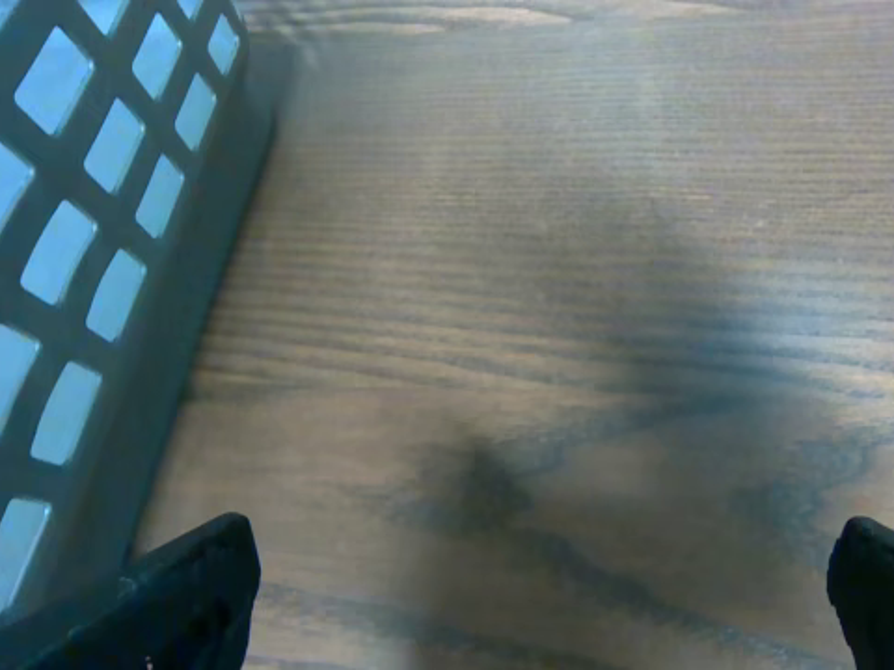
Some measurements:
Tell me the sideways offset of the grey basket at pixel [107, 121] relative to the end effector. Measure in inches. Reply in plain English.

The arm's lateral step to align the jaws with the grey basket is 4.6 inches to the left.

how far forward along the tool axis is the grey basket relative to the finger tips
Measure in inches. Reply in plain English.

Only counting the approach direction, the grey basket is forward of the fingertip plane by 4.0 inches.

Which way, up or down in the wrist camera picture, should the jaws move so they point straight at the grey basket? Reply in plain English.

To be aimed dead at the grey basket, I should move in my camera view up.

